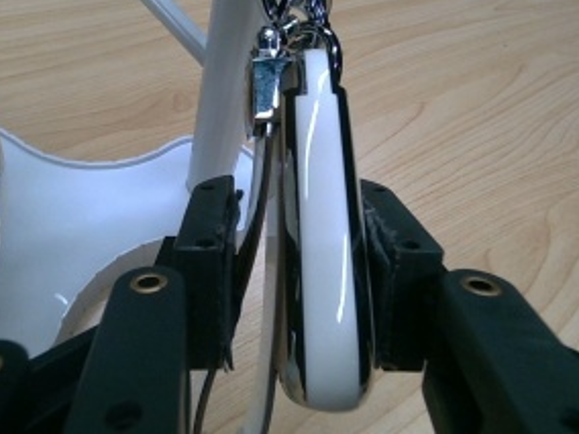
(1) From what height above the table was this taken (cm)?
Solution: ~17.8 centimeters
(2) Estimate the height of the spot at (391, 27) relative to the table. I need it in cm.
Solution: ~0.0 centimeters
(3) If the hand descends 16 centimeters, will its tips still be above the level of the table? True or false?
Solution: False
